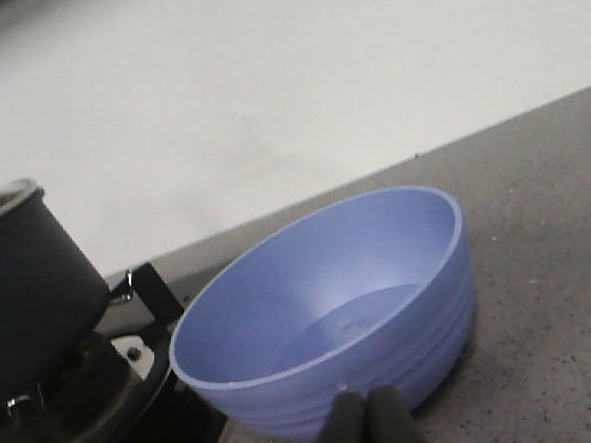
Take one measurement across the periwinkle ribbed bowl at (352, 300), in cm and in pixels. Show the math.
Real span ≈ 13.3 cm
Edges: (174, 368), (471, 274)
Span in the image = √((471 - 174)² + (368 - 274)²) = 312 px
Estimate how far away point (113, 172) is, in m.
0.62
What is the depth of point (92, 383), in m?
0.38
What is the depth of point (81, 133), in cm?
59.8
